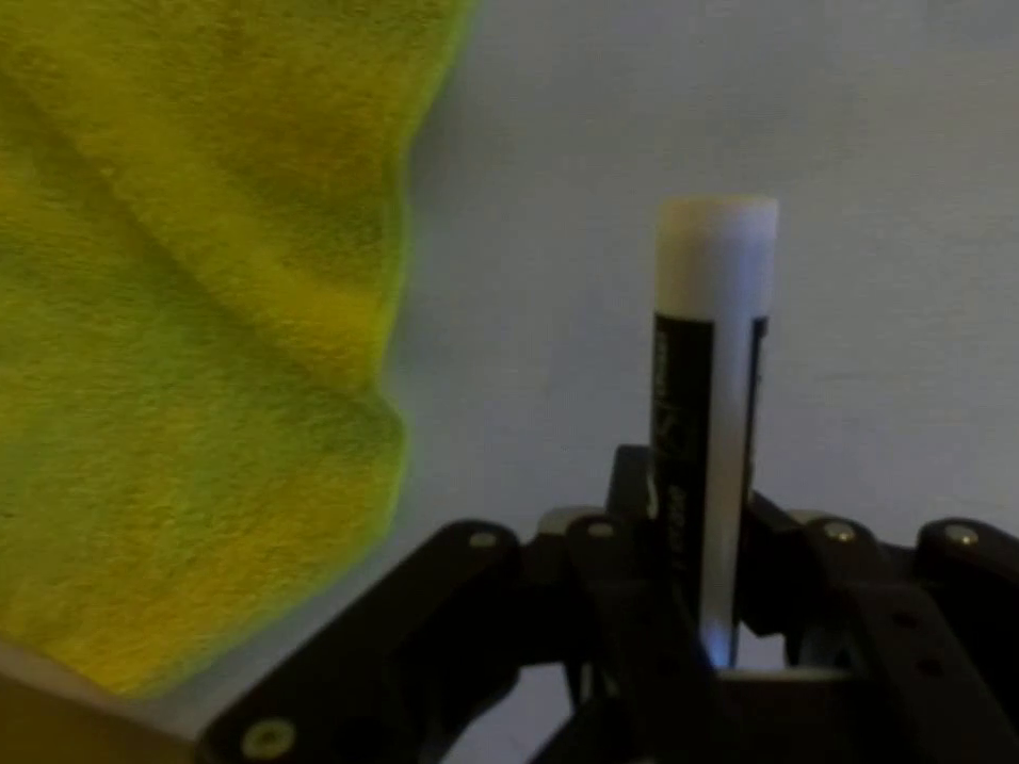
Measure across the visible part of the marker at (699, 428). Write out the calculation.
Real size ≈ 1.6 cm
Edges: (652, 424), (752, 433)
Apparent size = √((752 − 652)² + (433 − 424)²) = 100 px
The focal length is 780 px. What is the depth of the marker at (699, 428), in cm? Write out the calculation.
Distance from the camera = focal length × real size / apparent size = 780 × 1.6 / 100 = 12.5 cm
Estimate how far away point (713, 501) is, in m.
0.128
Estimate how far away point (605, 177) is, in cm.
21.1
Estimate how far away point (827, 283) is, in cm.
20.6
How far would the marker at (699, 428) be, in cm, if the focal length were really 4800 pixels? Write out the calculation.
Distance from the camera = focal length × real size / apparent size = 4800 × 1.6 / 100 = 76.8 cm
